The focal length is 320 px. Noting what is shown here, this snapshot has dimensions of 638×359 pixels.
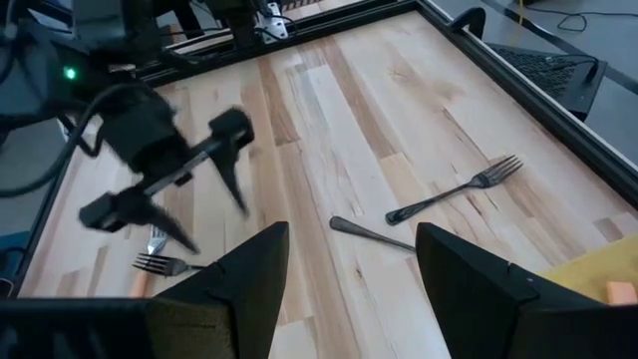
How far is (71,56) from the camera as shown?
27.3 centimetres

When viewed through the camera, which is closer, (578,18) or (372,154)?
(372,154)

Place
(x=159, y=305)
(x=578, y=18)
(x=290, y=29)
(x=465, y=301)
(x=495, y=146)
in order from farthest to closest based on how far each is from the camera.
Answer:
(x=578, y=18), (x=290, y=29), (x=495, y=146), (x=465, y=301), (x=159, y=305)

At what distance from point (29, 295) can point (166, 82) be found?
1.492 ft

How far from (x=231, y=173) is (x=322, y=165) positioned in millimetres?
155

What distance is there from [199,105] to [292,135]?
0.223m

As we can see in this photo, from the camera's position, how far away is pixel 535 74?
2.861 feet

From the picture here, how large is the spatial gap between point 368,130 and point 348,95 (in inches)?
3.85

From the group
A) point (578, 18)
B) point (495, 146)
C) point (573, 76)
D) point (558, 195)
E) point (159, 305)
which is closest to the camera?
point (159, 305)

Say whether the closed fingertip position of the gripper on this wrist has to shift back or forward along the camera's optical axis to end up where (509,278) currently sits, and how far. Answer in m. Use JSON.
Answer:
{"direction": "back", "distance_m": 0.042}

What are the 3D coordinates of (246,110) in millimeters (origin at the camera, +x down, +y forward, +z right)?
(-126, 576, -136)

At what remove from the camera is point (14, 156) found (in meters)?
2.149

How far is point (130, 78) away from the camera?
0.330m

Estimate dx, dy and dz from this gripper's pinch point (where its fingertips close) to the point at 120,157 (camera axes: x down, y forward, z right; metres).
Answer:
(-0.039, 0.168, -0.186)

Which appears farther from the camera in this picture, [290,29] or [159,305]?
[290,29]

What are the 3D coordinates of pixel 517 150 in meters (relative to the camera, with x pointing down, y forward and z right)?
(-0.039, 0.413, 0.250)

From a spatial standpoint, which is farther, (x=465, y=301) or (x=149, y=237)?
(x=149, y=237)

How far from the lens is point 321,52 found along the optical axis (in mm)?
655

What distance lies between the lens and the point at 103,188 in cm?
51.1

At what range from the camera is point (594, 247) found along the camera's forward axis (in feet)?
1.054

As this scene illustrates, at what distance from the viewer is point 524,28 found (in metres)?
2.005

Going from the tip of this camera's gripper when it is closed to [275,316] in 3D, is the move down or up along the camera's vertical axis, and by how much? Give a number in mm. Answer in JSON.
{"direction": "down", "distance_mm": 20}

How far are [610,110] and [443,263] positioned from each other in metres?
1.989

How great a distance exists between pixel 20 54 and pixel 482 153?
0.482 metres

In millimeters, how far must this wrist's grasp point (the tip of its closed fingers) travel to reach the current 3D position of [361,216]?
288

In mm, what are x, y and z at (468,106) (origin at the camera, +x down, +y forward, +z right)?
(-111, 480, 216)

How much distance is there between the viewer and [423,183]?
40.8cm
